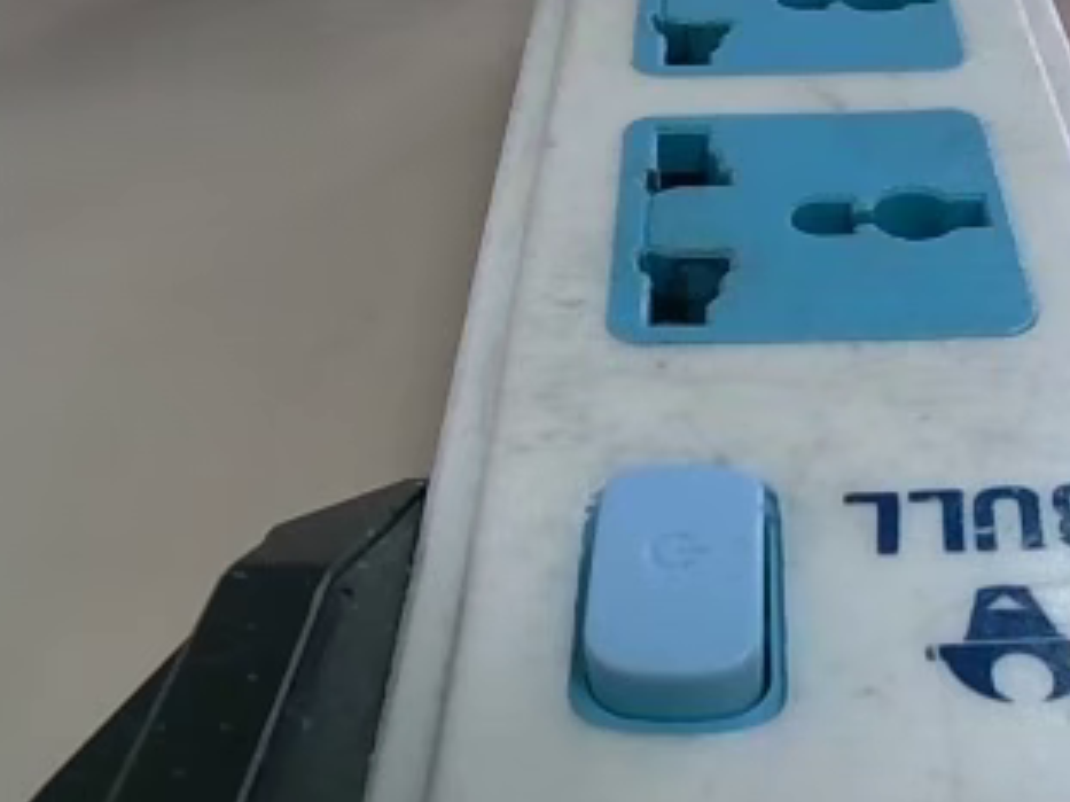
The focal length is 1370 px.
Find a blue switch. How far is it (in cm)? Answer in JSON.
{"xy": [676, 648], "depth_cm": 7.7}
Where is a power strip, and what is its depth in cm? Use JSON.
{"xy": [861, 734], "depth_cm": 7.6}
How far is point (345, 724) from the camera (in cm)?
7.5
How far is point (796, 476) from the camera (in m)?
0.09
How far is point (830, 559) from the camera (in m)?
0.09
